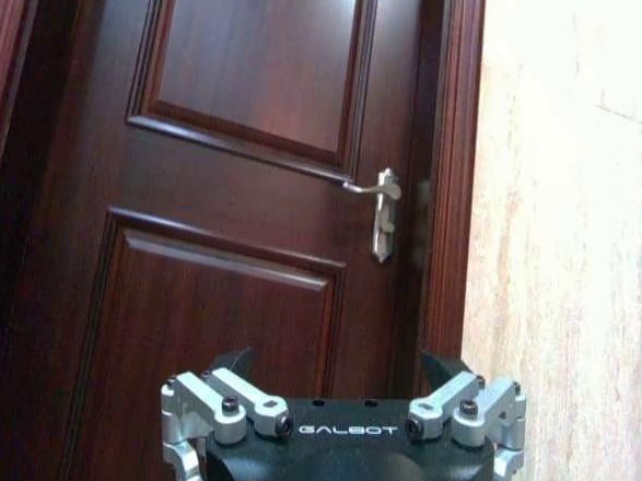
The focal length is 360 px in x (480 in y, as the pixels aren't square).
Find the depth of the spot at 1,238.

0.540 meters

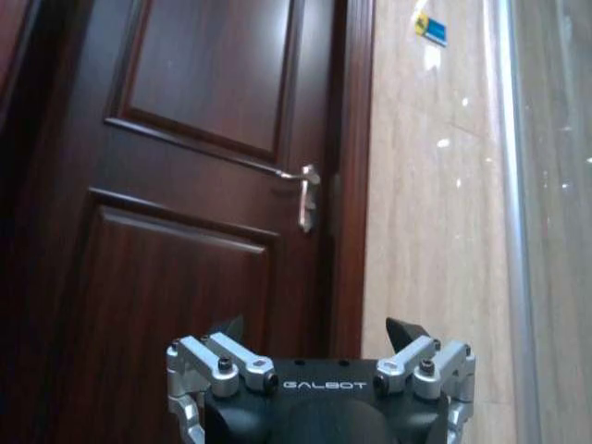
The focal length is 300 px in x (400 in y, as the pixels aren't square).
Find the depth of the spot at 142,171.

0.705 meters

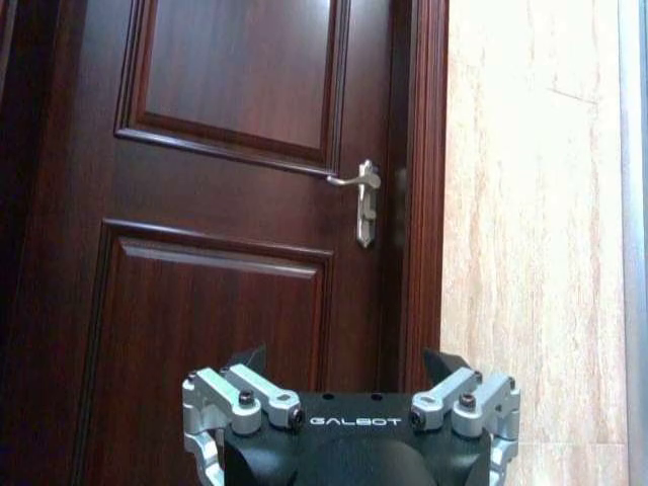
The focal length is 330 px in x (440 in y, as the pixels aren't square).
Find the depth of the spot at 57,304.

0.577 meters

